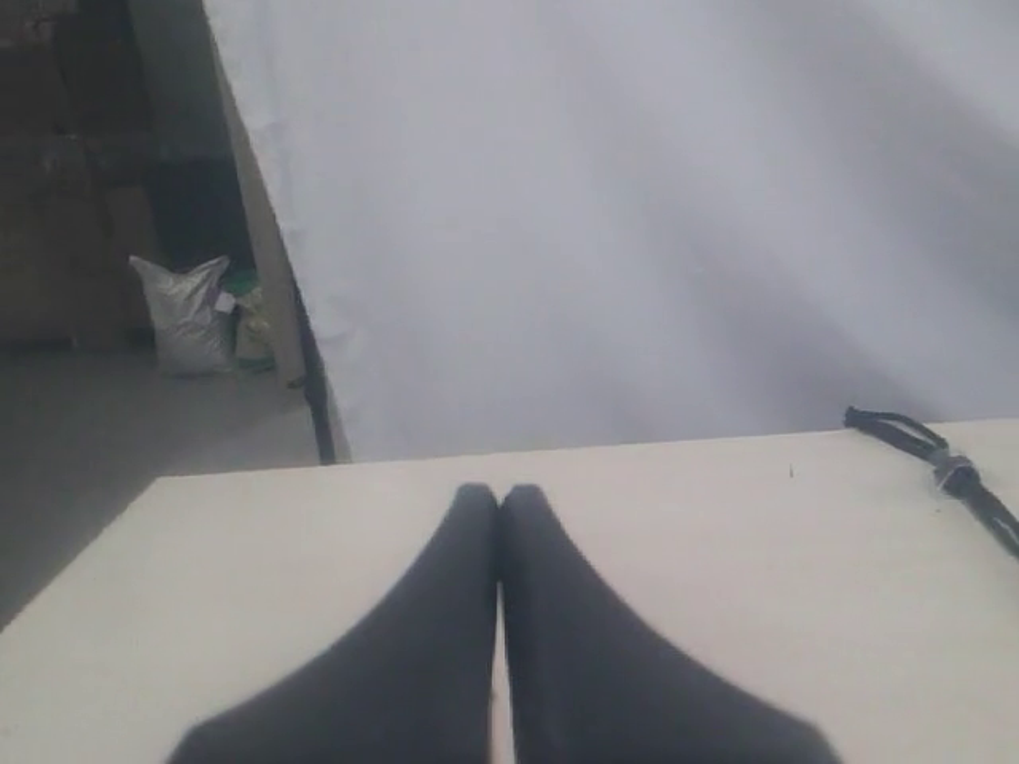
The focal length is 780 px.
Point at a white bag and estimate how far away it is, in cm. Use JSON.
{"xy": [193, 333], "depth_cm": 215.2}
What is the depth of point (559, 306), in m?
0.771
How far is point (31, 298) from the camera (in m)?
2.515
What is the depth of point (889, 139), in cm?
70.0
